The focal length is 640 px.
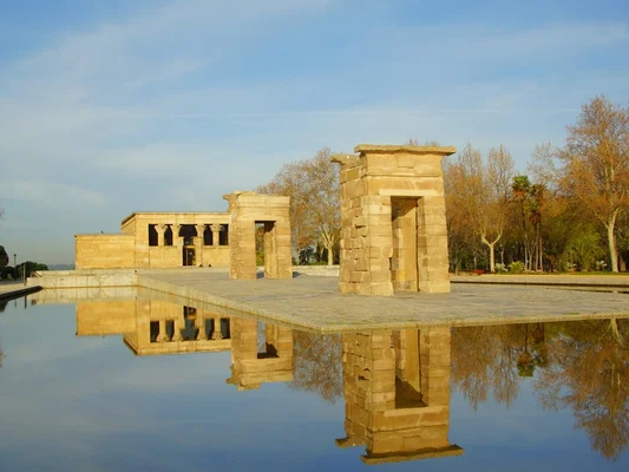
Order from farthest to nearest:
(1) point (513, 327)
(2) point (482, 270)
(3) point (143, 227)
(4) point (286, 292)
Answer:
(3) point (143, 227) > (2) point (482, 270) > (4) point (286, 292) > (1) point (513, 327)

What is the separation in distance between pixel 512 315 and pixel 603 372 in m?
4.66

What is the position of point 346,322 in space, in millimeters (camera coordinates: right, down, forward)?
(501, 1365, 10090)

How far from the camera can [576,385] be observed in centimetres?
601

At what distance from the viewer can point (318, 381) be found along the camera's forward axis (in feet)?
21.6

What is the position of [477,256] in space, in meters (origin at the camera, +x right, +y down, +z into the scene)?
(12.66, 1.61, 50.04)

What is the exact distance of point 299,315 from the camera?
11.3 metres

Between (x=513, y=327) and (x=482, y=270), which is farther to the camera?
(x=482, y=270)

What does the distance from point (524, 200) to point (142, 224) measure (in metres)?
28.2

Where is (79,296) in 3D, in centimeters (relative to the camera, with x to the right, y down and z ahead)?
(-956, 247, 2587)

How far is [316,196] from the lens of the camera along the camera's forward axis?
47.6 meters

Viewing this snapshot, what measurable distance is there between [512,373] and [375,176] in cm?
996

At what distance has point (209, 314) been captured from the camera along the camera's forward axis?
48.7 feet

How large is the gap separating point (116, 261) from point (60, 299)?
25.8m

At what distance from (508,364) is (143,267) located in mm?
44835

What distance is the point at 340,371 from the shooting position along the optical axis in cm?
687

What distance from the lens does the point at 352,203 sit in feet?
56.0

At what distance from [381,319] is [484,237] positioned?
31.5m

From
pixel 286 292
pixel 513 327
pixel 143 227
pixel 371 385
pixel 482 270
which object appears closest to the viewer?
pixel 371 385

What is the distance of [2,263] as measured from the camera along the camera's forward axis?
45883mm

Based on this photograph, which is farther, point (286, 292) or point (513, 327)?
point (286, 292)

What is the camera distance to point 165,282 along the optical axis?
26930 millimetres

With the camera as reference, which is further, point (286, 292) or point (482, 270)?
point (482, 270)
